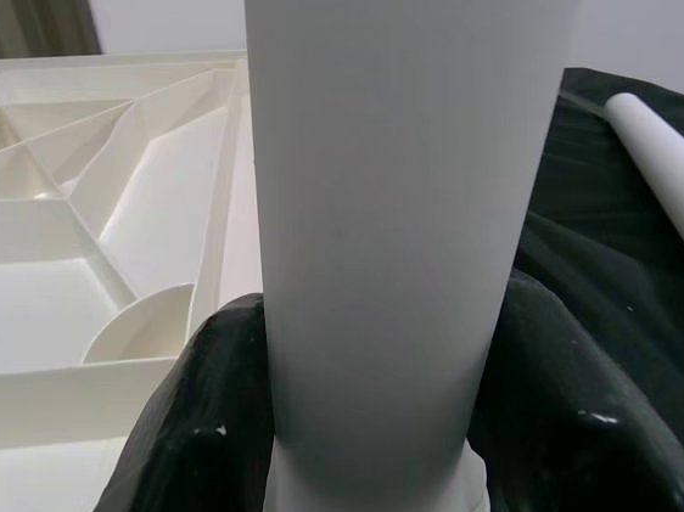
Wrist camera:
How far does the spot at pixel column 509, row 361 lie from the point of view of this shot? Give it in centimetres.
6.6 centimetres.
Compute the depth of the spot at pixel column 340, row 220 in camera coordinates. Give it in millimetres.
57 millimetres.
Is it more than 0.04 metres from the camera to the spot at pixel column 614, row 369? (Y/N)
Y.
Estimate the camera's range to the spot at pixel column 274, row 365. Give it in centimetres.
7.2 centimetres.
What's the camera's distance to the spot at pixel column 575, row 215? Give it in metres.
0.288 metres.
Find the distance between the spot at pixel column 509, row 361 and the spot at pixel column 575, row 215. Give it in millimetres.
252 millimetres.
